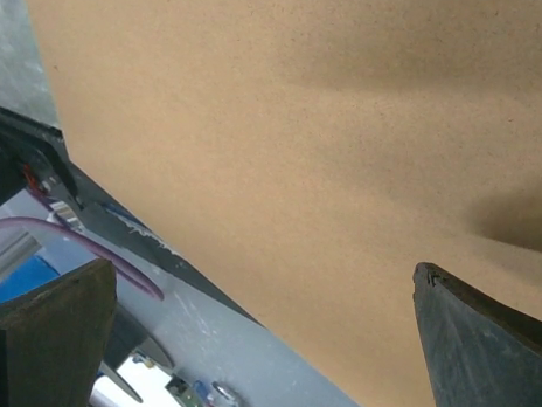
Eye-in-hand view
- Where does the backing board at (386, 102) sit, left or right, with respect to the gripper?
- right
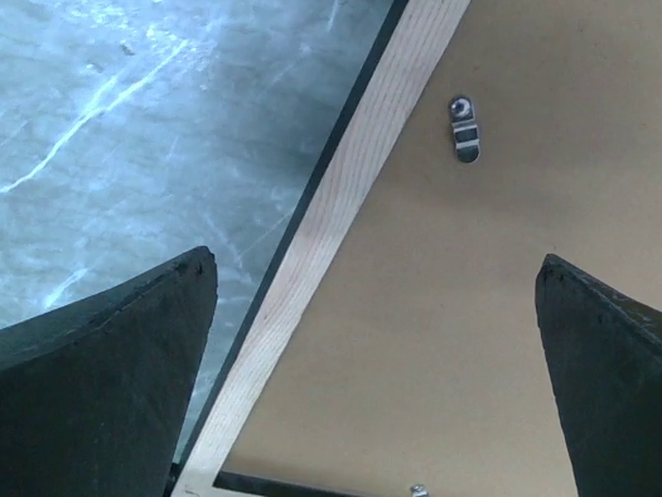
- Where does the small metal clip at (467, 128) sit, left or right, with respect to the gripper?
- right
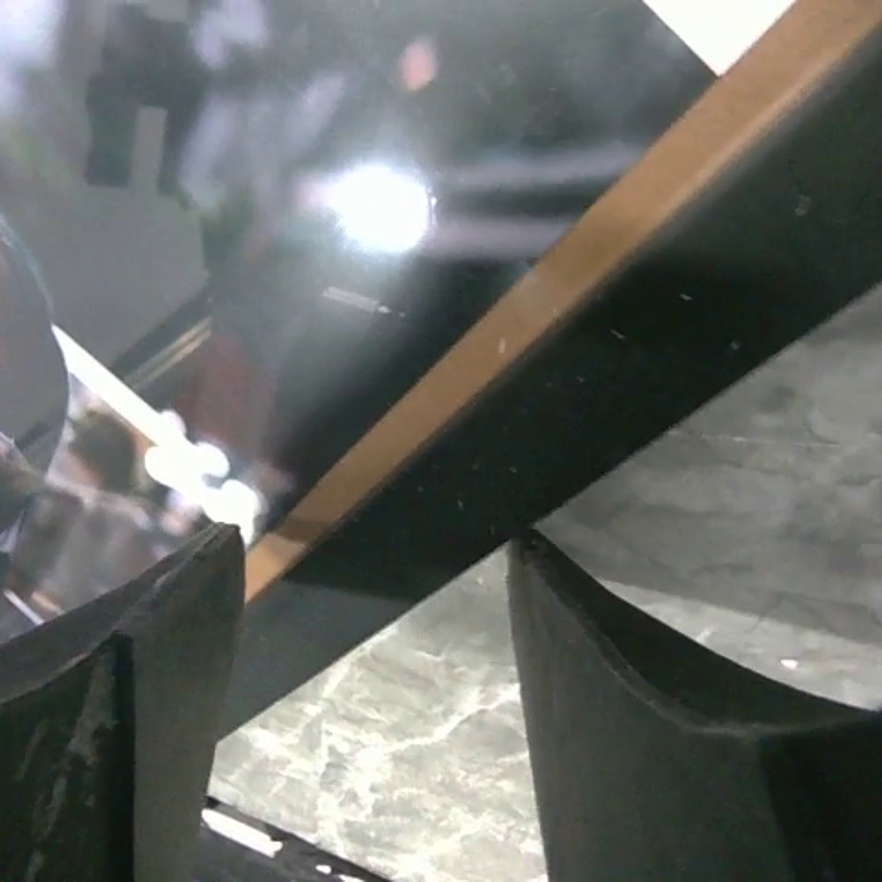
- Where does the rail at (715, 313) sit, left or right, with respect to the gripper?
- right
